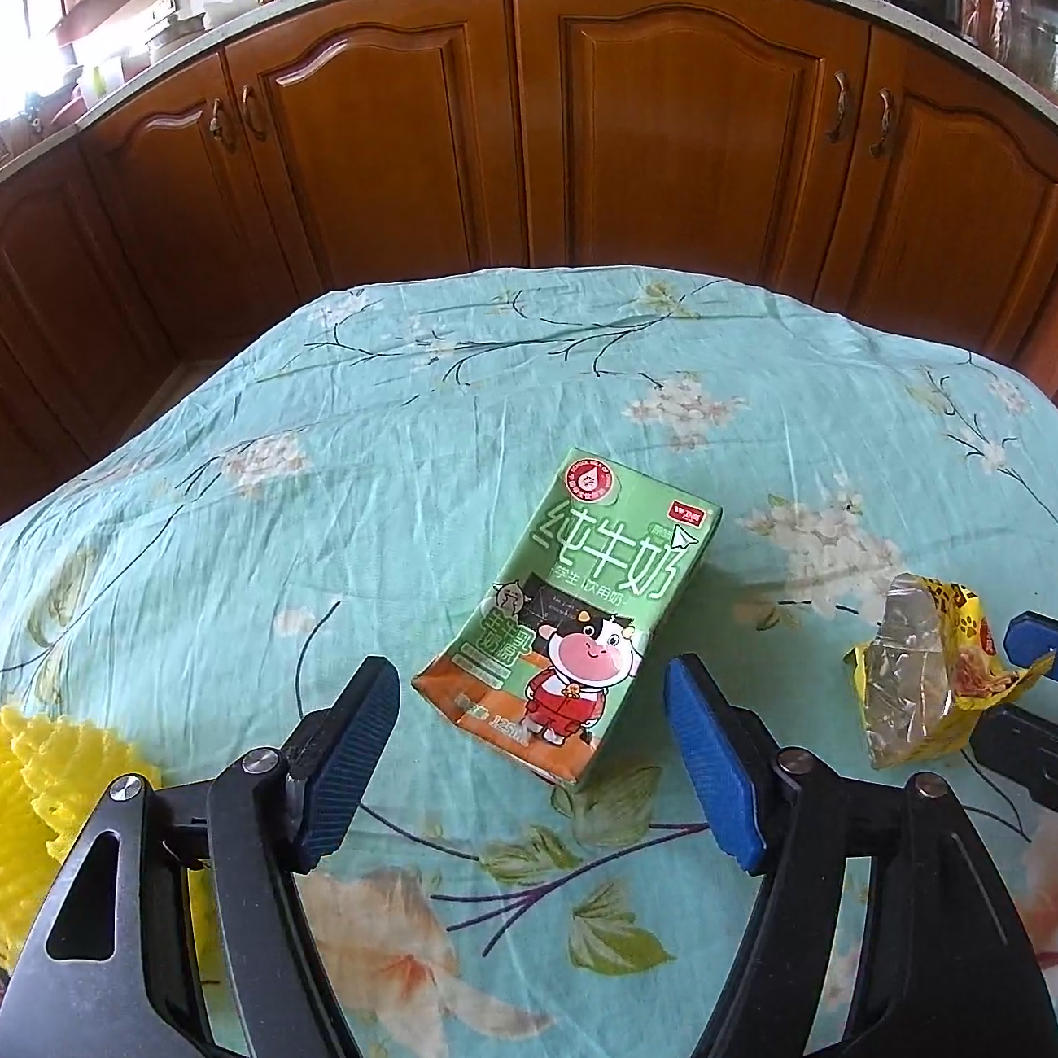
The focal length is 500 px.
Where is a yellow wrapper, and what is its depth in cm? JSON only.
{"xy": [928, 674], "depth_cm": 10.1}
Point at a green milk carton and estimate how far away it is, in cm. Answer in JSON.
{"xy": [539, 670], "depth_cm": 11.8}
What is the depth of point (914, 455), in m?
0.184
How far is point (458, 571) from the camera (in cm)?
16.4
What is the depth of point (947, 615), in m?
0.104
